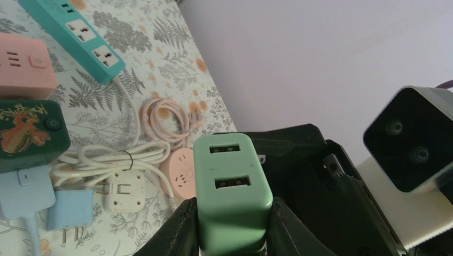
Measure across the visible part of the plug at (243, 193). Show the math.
Real size ≈ 2.7 cm
Opposite edges: (197, 197), (271, 192)
Size in pixels = √((271 - 197)² + (197 - 192)²) = 74 px
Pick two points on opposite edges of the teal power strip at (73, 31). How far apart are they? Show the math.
Real size ≈ 5.8 cm
Opposite edges: (60, 45), (85, 19)
Size in pixels = √((85 - 60)² + (45 - 19)²) = 36 px
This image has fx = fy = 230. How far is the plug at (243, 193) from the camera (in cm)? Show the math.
Depth = focal length × real size / size in pixels = 230 × 2.7 / 74 = 8.4 cm
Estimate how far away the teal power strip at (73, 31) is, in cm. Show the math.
Depth = focal length × real size / size in pixels = 230 × 5.8 / 36 = 37.1 cm
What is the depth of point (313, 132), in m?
0.155
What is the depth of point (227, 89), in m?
0.746
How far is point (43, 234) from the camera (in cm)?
25.9
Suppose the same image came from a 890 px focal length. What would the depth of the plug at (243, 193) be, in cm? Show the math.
Depth = focal length × real size / size in pixels = 890 × 2.7 / 74 = 32.5 cm
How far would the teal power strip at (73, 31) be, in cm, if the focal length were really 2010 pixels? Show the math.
Depth = focal length × real size / size in pixels = 2010 × 5.8 / 36 = 323.8 cm
